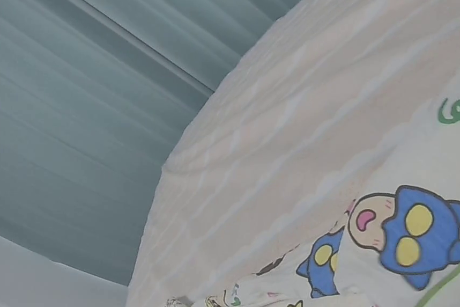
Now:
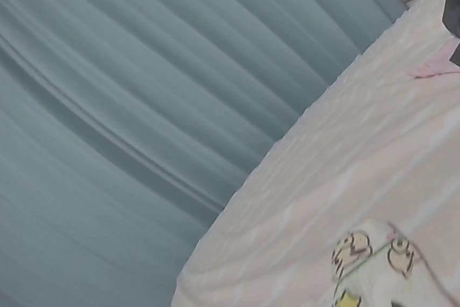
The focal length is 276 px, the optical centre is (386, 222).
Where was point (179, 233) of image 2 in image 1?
[169, 120]
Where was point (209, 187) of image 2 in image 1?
[202, 70]
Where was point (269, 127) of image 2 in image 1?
[270, 7]
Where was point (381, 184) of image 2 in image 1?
[420, 3]
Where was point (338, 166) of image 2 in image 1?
[363, 5]
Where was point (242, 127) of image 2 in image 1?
[242, 6]
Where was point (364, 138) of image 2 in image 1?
out of view
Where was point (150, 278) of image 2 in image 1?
[136, 171]
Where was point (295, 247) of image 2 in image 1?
[309, 77]
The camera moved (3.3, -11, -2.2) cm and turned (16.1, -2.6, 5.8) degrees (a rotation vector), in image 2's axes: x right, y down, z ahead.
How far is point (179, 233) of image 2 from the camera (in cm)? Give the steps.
Match in image 1: (169, 120)
Lens distortion: too large to triangulate
Depth: about 116.9 cm
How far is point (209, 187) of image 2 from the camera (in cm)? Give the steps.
Match in image 1: (202, 70)
Lens distortion: too large to triangulate
Depth: about 114.0 cm
